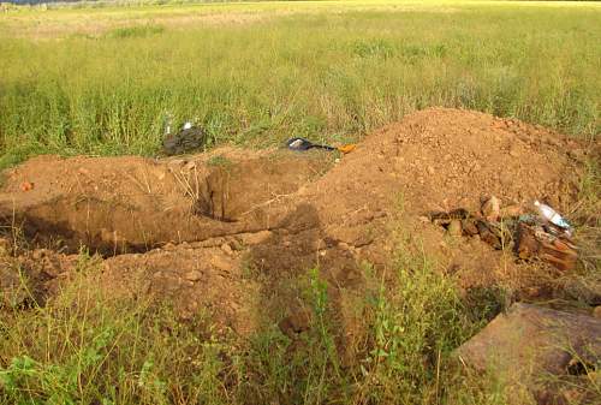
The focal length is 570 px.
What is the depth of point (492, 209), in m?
4.41
